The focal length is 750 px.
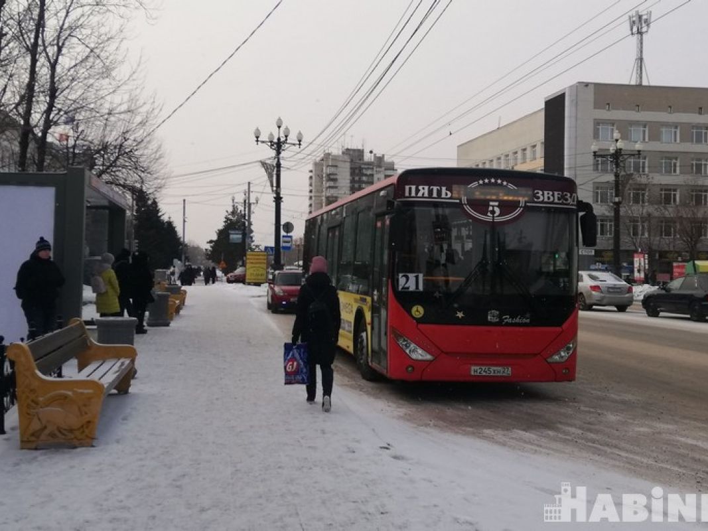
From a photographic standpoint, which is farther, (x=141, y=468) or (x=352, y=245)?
(x=352, y=245)

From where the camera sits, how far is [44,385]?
662 cm

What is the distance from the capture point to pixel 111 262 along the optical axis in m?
14.4

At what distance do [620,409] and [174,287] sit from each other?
1841 cm

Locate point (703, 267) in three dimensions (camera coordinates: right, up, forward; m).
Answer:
(23.45, -0.16, 50.21)

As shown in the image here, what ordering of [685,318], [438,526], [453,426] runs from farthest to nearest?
[685,318]
[453,426]
[438,526]

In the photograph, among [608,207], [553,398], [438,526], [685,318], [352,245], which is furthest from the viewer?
[608,207]

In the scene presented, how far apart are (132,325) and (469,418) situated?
5531mm

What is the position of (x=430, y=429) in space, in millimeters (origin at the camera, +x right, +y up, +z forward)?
(818, -1744, 7981)

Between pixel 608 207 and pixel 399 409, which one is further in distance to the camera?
pixel 608 207

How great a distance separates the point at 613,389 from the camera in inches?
435

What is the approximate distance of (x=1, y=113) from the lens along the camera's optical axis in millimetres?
18743

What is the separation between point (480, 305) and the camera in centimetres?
952

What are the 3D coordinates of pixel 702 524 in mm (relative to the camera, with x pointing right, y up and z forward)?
(2384, -1768, 5113)

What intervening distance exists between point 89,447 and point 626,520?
177 inches

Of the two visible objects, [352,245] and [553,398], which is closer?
[553,398]

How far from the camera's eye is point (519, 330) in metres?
9.57

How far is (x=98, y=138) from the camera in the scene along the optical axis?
29.1 metres

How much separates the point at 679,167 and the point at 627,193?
36.9 ft

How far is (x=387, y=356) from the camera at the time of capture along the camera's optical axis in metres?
9.85

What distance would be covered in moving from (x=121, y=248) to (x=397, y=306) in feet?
35.7

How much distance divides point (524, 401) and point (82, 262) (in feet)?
23.8

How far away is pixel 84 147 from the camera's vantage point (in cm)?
2663
